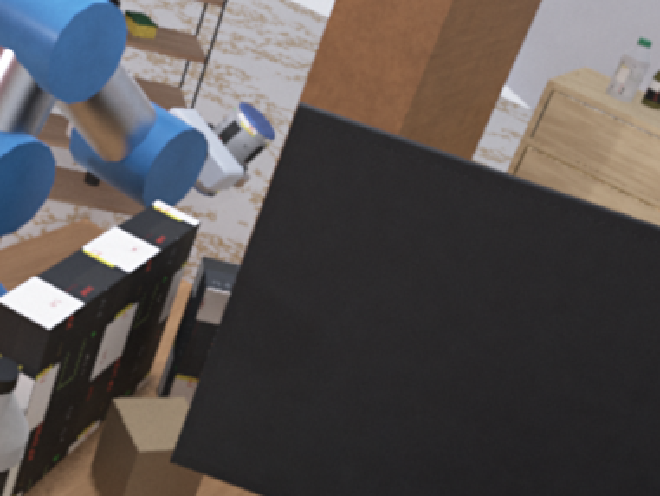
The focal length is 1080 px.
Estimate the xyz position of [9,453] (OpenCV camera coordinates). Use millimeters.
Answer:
(-236, 152, 785)

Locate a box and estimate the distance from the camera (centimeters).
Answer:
[144,460], 91.7 centimeters

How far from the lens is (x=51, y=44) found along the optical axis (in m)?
0.94

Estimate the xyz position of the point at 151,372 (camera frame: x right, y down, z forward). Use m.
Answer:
(-0.191, 0.133, 1.155)

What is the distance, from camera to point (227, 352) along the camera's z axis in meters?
0.82

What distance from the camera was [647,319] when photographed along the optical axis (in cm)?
78.5

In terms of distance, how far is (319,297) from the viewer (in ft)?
2.61

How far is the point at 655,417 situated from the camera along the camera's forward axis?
2.677ft

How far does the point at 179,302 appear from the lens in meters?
1.30

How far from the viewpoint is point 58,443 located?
37.33 inches

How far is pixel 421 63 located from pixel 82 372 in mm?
1191

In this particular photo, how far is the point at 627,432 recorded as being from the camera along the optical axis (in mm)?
823
